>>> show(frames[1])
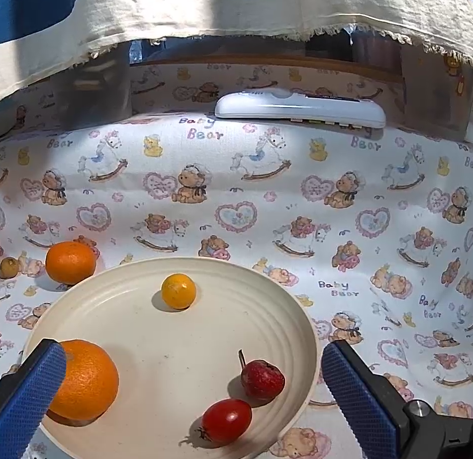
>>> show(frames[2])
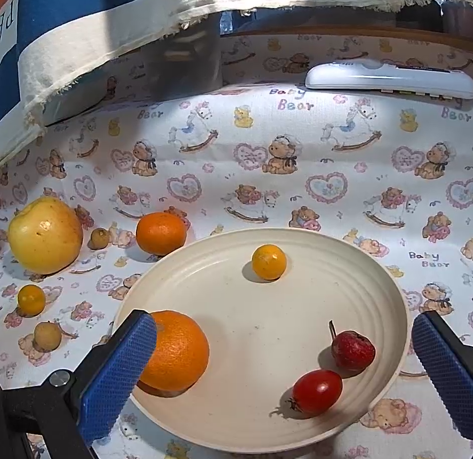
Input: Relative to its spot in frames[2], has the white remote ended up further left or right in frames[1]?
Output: Left.
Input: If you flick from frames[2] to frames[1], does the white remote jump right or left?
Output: Left.
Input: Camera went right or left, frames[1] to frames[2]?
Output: Left.
